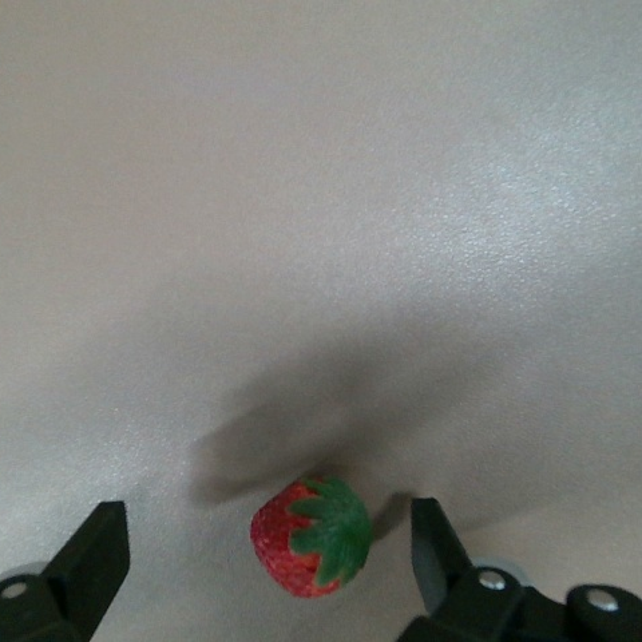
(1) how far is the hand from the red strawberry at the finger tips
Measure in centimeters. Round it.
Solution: 3
